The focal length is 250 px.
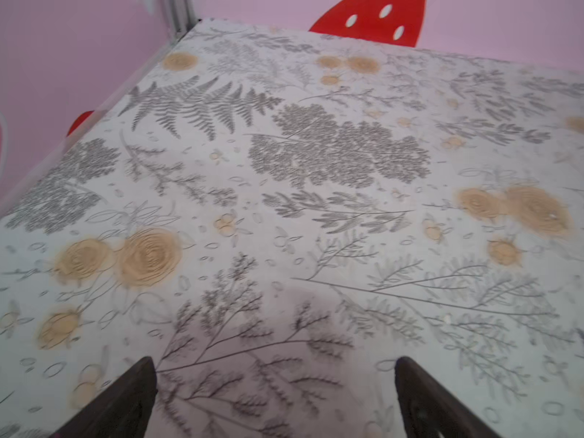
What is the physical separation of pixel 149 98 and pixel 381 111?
0.233 meters

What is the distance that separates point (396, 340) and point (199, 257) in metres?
0.123

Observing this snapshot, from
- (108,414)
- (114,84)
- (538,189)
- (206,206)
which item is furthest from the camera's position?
(114,84)

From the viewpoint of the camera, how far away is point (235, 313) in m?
0.136

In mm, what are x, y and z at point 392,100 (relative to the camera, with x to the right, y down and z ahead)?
(101, -113, 260)

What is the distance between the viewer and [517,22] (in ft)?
1.007

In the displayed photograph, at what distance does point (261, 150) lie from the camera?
21.1 cm

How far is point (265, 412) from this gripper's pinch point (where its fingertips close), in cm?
3.7

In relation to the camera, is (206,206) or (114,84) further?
(114,84)

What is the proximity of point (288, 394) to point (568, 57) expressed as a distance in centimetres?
47.7

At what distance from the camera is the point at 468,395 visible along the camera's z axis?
12.1 cm

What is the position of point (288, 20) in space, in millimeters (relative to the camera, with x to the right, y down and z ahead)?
(-6, -250, 339)

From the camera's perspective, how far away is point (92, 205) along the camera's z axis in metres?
0.172

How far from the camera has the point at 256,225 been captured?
0.554ft

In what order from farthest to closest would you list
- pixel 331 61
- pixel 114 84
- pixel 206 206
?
pixel 331 61
pixel 114 84
pixel 206 206

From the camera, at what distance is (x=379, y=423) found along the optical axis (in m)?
0.112

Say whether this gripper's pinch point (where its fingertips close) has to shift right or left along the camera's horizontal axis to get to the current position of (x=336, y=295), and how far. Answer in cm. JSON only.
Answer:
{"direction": "right", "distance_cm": 3.2}

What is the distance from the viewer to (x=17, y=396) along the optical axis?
10.8 centimetres

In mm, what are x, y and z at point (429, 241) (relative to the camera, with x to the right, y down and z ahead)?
(91, 15, 168)

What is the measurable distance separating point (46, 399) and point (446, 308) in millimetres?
212

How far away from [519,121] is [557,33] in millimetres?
162

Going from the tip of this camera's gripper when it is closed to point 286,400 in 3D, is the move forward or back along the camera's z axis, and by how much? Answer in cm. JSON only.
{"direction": "forward", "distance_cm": 2.3}

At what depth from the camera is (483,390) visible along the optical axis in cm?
12.3

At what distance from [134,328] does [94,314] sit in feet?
0.085

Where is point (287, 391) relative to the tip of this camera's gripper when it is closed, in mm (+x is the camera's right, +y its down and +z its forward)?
(3, 25, 25)

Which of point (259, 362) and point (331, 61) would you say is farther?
point (331, 61)

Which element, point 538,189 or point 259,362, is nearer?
point 259,362
